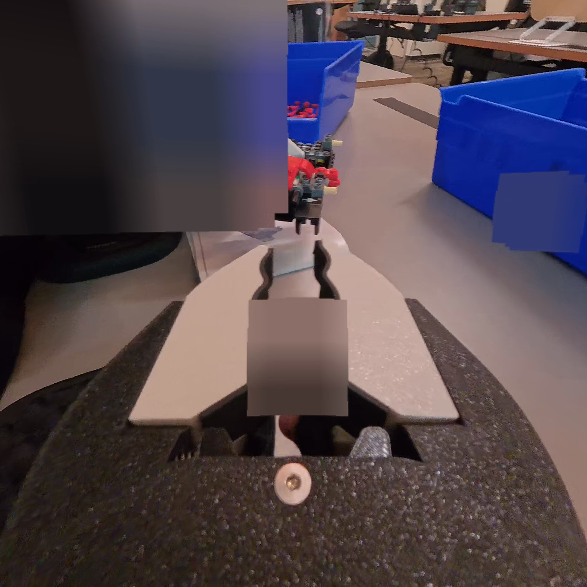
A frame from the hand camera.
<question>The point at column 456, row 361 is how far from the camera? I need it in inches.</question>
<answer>approximately 3.0 inches</answer>
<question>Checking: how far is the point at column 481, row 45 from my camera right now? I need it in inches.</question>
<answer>approximately 61.1 inches</answer>
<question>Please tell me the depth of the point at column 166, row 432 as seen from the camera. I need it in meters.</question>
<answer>approximately 0.064 meters</answer>
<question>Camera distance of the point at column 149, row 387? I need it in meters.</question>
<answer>approximately 0.071 meters</answer>
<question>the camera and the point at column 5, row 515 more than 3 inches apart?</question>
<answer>yep</answer>
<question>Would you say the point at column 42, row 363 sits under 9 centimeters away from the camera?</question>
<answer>nope</answer>
